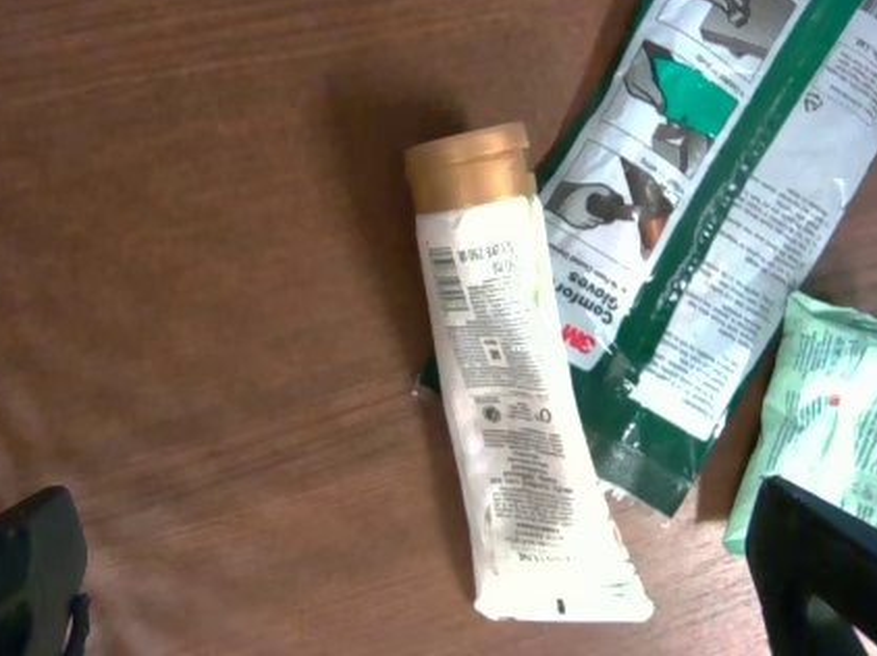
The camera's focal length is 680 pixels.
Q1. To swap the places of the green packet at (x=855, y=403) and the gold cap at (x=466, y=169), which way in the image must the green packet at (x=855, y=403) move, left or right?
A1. left

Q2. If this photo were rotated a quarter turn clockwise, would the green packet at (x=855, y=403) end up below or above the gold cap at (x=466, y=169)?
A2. below

